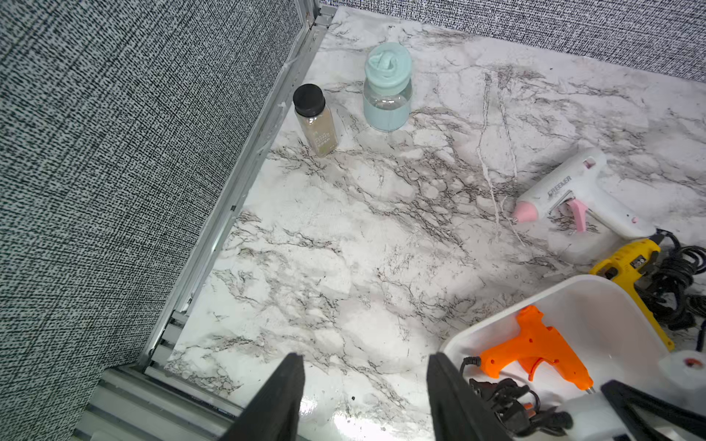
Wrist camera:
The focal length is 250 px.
Operator: Scanning the photo bottom row first and moving up, which gets encountered later, the orange glue gun @ column 540, row 345 or the white glue gun @ column 570, row 186?
Options: the white glue gun | the orange glue gun
Robot: the white glue gun
Operator: Which side of the orange glue gun @ column 540, row 345 do I nudge, right or left, so it ends up farther from the middle of the image?
Options: left | right
Robot: left
